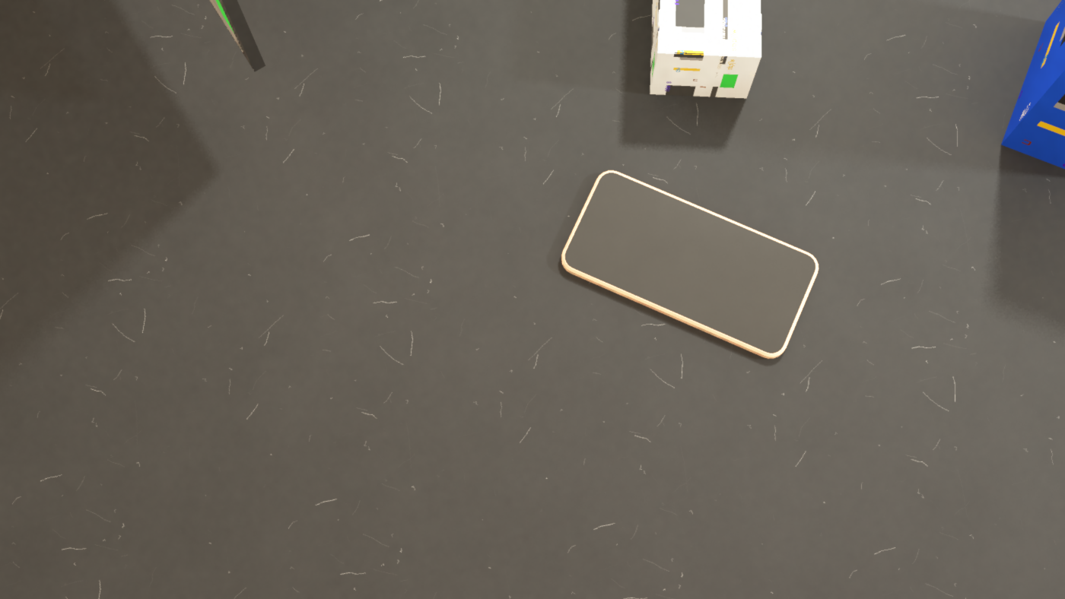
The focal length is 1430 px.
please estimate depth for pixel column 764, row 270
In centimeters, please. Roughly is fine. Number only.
94

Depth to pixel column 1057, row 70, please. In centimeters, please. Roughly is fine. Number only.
88

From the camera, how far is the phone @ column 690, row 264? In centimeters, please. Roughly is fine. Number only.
94

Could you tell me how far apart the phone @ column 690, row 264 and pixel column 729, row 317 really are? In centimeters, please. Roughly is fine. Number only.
4

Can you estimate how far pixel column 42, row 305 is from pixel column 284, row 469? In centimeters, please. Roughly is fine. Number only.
20

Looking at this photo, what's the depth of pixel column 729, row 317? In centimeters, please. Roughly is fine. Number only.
93

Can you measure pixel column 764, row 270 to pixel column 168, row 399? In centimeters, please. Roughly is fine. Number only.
40

